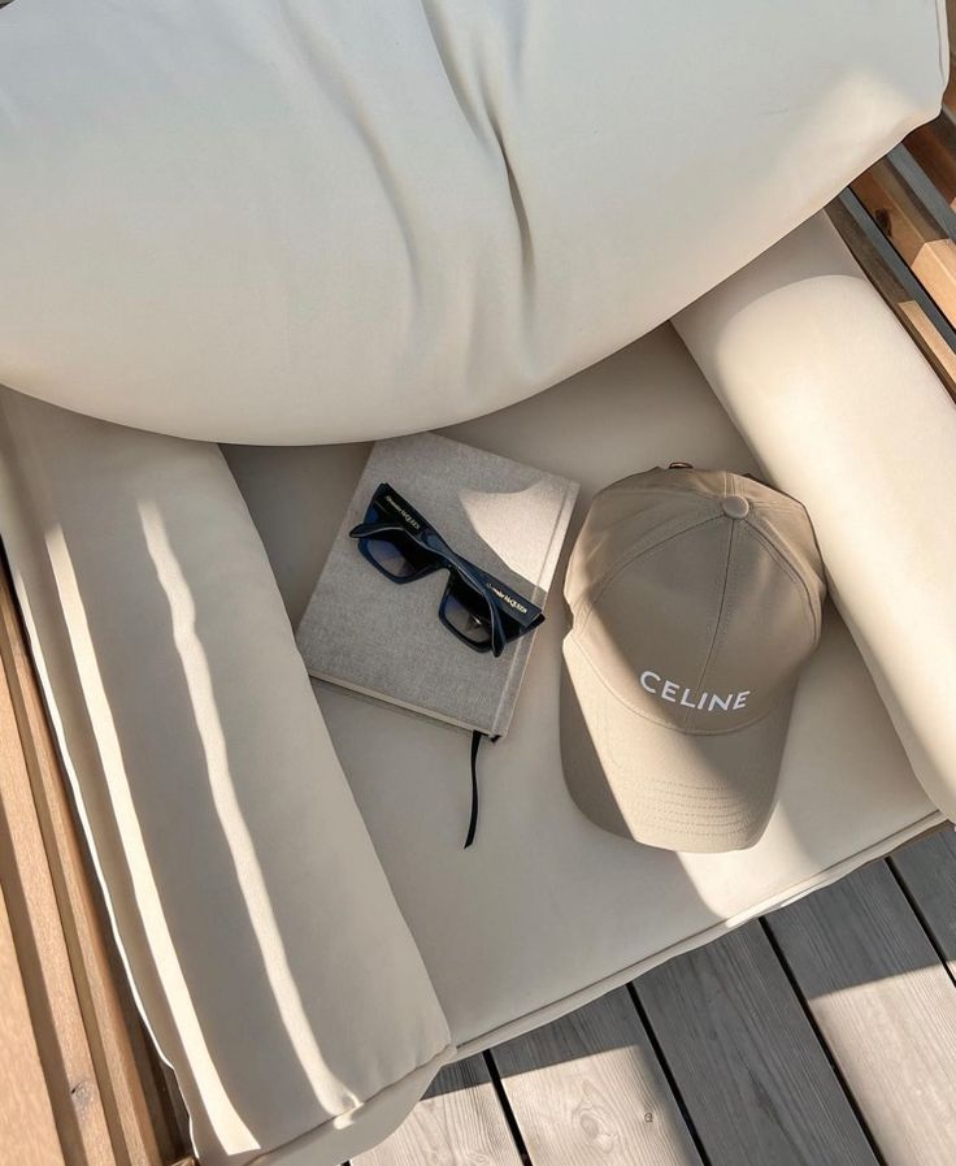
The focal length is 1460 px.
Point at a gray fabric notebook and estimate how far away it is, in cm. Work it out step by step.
Location: (405, 615)
Edge pixels: (379, 698), (499, 459)
Size in the image = √((499 − 379)² + (698 − 459)²) = 267 px
Actual size ≈ 18.8 cm
Depth = focal length × actual size / size in the image = 1460 × 18.8 / 267 = 102.8 cm
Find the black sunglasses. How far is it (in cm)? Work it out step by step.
Location: (429, 555)
Edge pixels: (366, 511), (520, 636)
Size in the image = √((520 − 366)² + (636 − 511)²) = 198 px
Actual size ≈ 13.8 cm
Depth = focal length × actual size / size in the image = 1460 × 13.8 / 198 = 101.8 cm
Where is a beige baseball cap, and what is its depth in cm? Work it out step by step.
Location: (686, 655)
Edge pixels: (663, 845), (709, 471)
Size in the image = √((709 − 663)² + (845 − 471)²) = 377 px
Actual size ≈ 25.9 cm
Depth = focal length × actual size / size in the image = 1460 × 25.9 / 377 = 100.3 cm
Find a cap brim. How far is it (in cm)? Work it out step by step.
Location: (665, 767)
Edge pixels: (561, 728), (772, 809)
Size in the image = √((772 − 561)² + (809 − 728)²) = 226 px
Actual size ≈ 15.5 cm
Depth = focal length × actual size / size in the image = 1460 × 15.5 / 226 = 100.1 cm
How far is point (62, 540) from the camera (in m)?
0.946
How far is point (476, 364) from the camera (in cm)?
99.7
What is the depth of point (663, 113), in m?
0.934
